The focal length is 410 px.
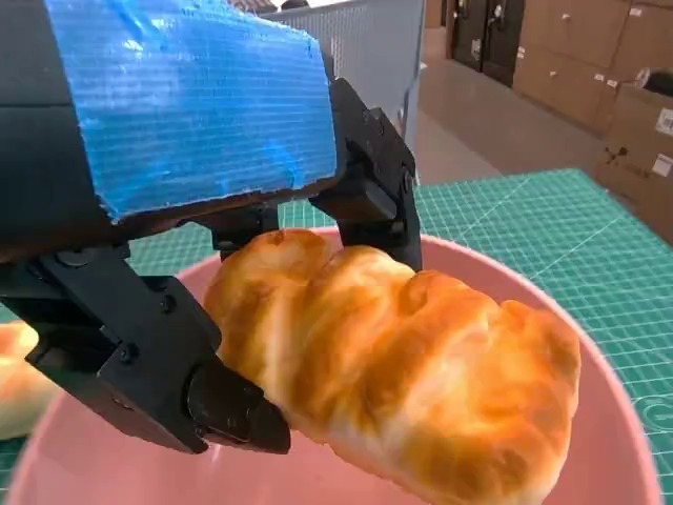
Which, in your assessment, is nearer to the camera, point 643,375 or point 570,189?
point 643,375

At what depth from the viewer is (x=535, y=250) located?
1.103ft

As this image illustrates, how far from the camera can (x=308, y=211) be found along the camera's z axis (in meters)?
0.417

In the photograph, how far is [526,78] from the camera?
2.041 meters

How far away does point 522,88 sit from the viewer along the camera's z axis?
2093 mm

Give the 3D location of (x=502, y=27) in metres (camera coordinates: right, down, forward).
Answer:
(0.881, -1.200, 2.156)

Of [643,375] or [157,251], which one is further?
[157,251]

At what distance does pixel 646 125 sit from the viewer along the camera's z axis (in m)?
1.305

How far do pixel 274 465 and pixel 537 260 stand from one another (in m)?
0.247

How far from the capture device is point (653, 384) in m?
0.235

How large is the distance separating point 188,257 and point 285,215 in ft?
0.331

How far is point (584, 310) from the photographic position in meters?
0.282

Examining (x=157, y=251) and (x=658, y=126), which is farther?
(x=658, y=126)

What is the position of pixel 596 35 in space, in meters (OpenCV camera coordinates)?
(1.012, -0.851, 1.579)

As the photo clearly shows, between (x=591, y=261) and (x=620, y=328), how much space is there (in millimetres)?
69

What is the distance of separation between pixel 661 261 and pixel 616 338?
9.8 cm

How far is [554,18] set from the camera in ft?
5.845
